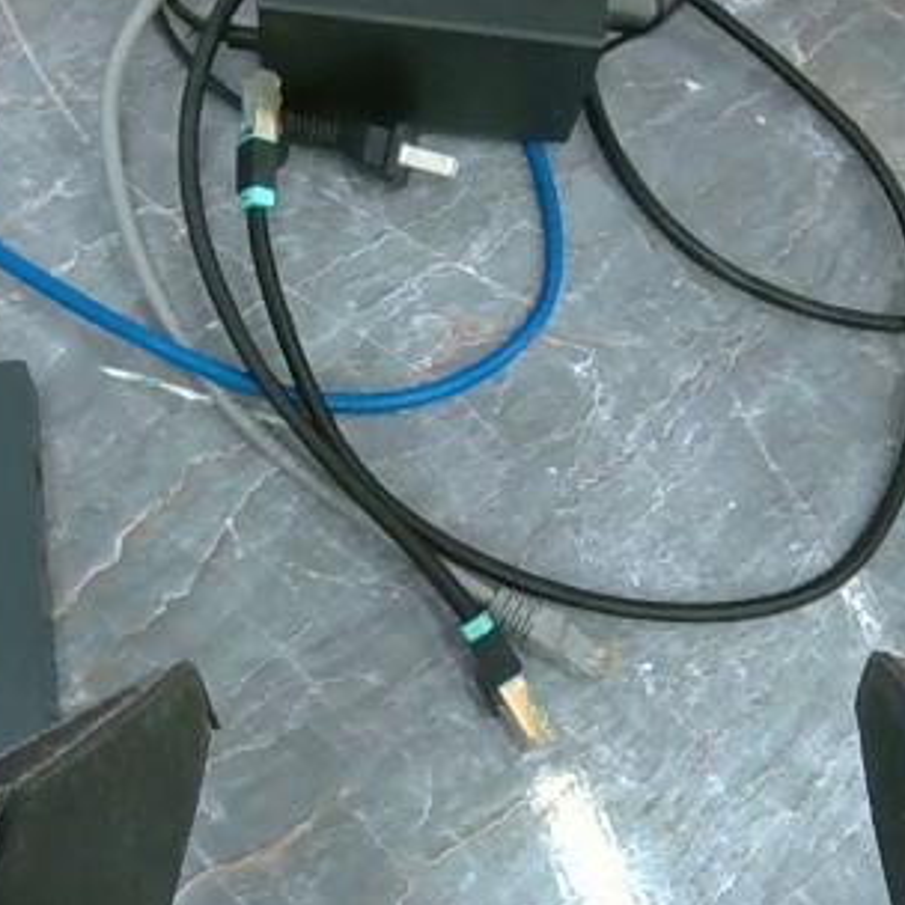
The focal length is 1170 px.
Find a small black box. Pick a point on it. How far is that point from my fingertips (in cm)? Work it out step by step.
Where the fingertips would meet: pixel (531, 689), depth ≈ 14.9 cm
Small black box: pixel (439, 31), depth ≈ 34.8 cm
Forward = object depth − fingertip depth = 34.8 − 14.9 = 19.9 cm
Right of the fingertips ≈ -3.0 cm
Down from the fingertips ≈ -17.2 cm
Distance = √(forward² + right² + down²) = √(19.9² + (-3.0)² + (-17.2)²) = 26.5 cm
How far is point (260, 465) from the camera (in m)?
0.357
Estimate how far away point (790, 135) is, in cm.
44.3
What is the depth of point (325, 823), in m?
0.335
